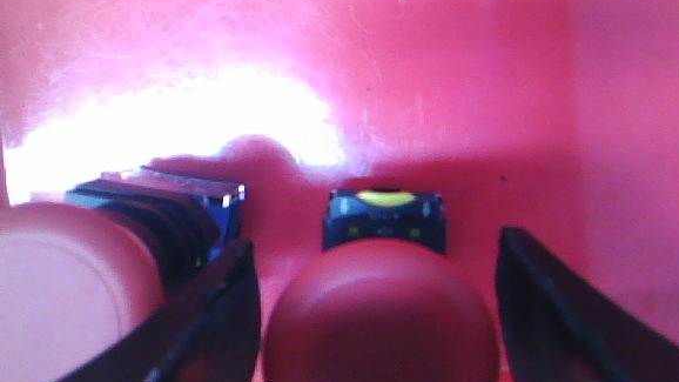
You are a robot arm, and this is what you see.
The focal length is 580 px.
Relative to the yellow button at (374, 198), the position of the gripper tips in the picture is lower.
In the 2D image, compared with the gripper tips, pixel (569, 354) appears lower.
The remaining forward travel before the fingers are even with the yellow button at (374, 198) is 2.9 centimeters.
